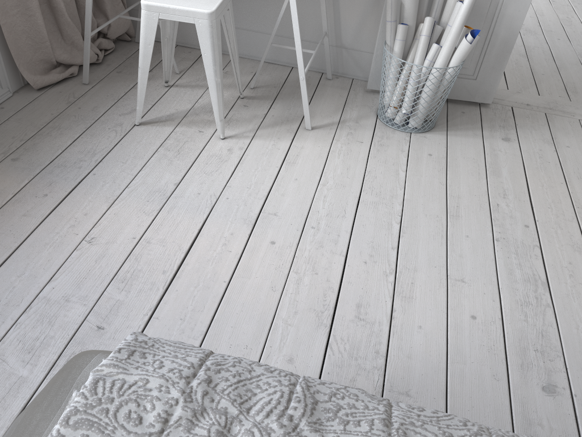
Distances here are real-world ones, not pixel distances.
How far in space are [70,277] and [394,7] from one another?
1.73 m

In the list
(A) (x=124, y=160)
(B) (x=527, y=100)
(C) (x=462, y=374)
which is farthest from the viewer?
(B) (x=527, y=100)

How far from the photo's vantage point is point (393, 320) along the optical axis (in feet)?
5.12

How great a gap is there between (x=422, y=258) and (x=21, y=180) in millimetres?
1504

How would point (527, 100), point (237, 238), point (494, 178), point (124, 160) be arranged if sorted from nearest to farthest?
point (237, 238) < point (124, 160) < point (494, 178) < point (527, 100)

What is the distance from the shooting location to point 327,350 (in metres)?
1.46

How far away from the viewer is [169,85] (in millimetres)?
2564

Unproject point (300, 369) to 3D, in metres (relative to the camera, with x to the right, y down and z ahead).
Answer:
(0.03, 0.42, 1.40)

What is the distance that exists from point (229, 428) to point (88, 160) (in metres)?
1.63

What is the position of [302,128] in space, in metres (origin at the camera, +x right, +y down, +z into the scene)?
(0.05, -0.41, 2.36)

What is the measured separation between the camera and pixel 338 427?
67cm

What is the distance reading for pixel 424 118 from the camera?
248cm

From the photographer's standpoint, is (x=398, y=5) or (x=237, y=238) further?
(x=398, y=5)

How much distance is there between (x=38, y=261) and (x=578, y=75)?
10.4ft

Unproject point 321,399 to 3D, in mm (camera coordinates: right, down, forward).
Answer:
(43, 260, 717)

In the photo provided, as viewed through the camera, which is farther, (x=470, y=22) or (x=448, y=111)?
(x=448, y=111)

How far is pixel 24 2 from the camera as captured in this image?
7.13ft

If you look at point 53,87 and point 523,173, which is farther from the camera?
point 53,87

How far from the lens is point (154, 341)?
2.57 feet

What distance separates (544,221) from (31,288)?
6.11ft

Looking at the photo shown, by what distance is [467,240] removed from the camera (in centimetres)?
187

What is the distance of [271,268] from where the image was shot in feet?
5.49

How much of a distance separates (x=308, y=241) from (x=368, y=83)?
1225mm
